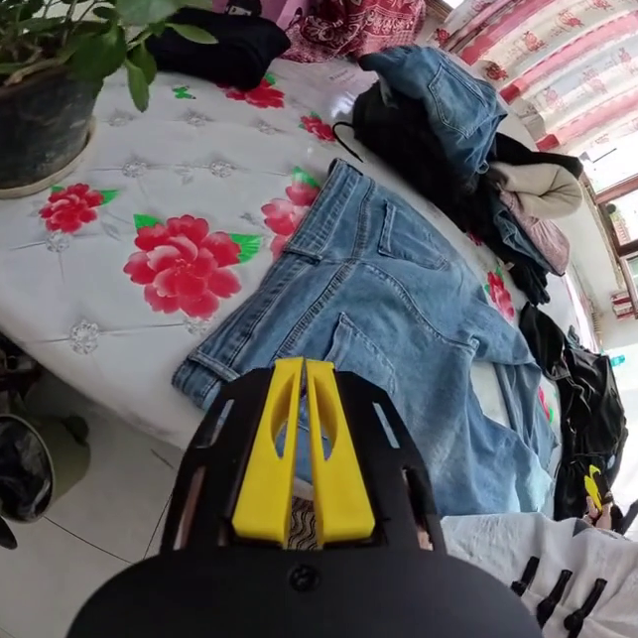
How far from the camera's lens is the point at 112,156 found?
11.18 inches

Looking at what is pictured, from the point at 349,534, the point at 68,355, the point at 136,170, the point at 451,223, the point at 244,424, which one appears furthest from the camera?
the point at 451,223

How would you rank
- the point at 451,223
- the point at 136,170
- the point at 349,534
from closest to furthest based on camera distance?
the point at 349,534
the point at 136,170
the point at 451,223

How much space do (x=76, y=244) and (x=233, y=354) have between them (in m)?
0.22

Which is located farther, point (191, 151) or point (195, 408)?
point (191, 151)

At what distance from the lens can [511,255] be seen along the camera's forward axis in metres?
0.70

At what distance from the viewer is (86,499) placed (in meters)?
0.65

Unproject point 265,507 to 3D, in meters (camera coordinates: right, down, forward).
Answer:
(-0.013, 0.046, 0.058)

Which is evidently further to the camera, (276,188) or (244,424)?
(276,188)

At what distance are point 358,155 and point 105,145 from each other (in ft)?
1.49

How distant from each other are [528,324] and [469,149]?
0.55 m

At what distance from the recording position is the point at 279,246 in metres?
0.36

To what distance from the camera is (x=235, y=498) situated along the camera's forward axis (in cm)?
5.9

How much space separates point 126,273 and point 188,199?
0.414 ft

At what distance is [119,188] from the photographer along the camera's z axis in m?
0.28

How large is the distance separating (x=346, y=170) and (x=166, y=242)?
318 mm

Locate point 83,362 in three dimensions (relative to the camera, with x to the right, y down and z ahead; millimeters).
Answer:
(-227, 34, 209)

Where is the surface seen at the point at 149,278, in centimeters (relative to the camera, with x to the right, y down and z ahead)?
(-17.8, -4.8, 26.4)

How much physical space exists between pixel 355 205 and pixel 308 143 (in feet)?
0.53

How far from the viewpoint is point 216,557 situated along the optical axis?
41 mm

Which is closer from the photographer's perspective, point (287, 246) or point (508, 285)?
point (287, 246)

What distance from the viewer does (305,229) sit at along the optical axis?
378 mm

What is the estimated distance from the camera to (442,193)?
0.59m
